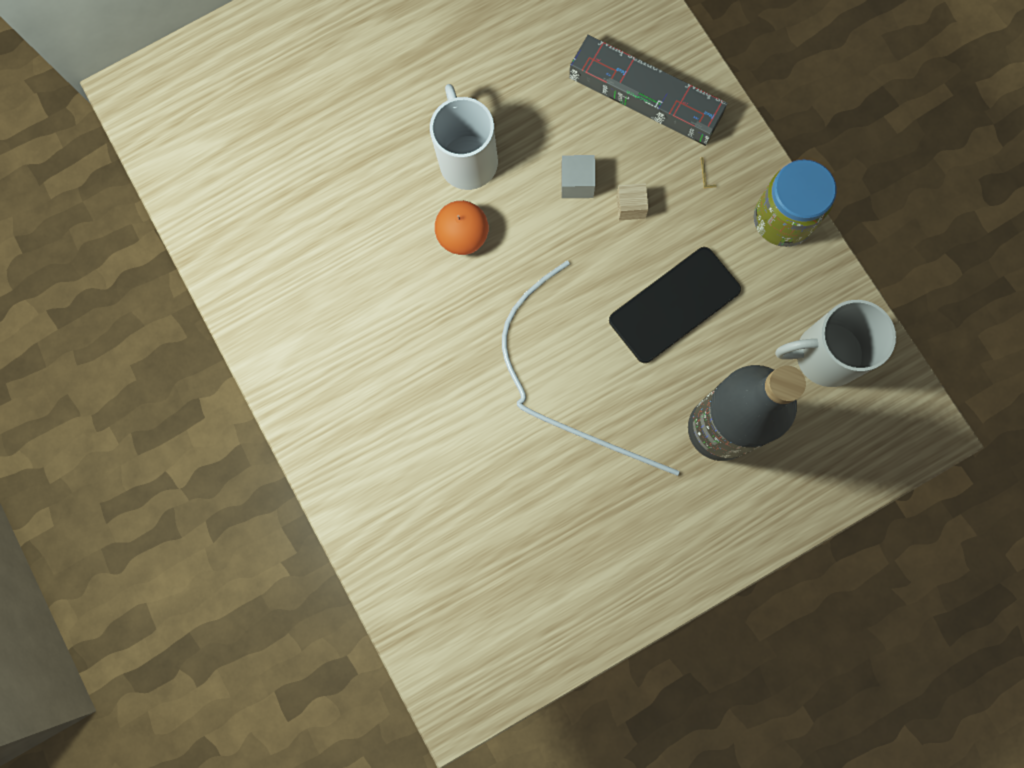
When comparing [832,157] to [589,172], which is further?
[832,157]

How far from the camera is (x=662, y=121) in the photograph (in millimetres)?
1131

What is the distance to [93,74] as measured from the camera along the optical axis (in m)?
1.177

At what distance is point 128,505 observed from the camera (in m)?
1.833

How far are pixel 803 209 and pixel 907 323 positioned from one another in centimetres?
95.1

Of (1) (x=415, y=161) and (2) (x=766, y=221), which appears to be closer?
(2) (x=766, y=221)

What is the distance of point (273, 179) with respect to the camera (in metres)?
1.145

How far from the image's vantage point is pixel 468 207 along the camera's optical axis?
1073mm

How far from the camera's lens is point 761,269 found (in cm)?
110.4

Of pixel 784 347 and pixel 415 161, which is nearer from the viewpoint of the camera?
pixel 784 347

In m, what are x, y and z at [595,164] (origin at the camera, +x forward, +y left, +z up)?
(1.134, -0.102, 0.267)

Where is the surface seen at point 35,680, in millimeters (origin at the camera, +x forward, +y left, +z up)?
(1633, 834, -519)

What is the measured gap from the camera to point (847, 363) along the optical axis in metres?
1.077

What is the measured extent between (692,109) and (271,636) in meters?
1.249

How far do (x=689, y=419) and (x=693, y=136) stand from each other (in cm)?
34.4

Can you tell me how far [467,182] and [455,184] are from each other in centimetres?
2.1

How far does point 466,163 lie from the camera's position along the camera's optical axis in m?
1.056
